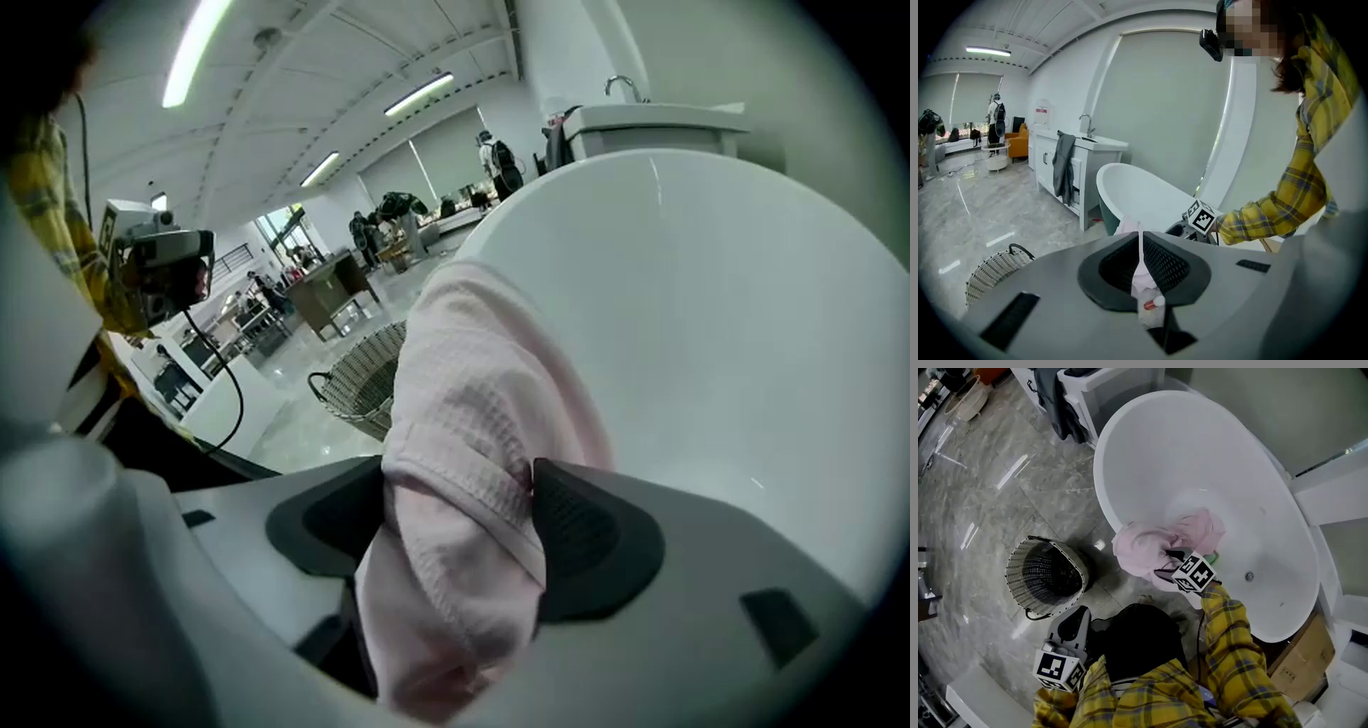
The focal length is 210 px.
Input: Estimate the camera's range to the point at [475, 163].
Output: Around 3.82m
Input: Which one is deeper in the image, the point at [341, 258] or the point at [426, 167]?
Output: The point at [426, 167]
Input: Tell me the distance between the camera and the basket @ [364, 372].
Output: Around 0.78m
Input: camera to the point at [342, 353] distance pls
Output: Around 1.91m
Input: Tell me how far into the scene the point at [576, 189] sits, measured from the camera.
Output: Around 0.23m
Input: When you look at this picture and think about how far things are from the camera, which would you say is nearer, the point at [420, 242] or the point at [346, 336]?
Output: The point at [346, 336]
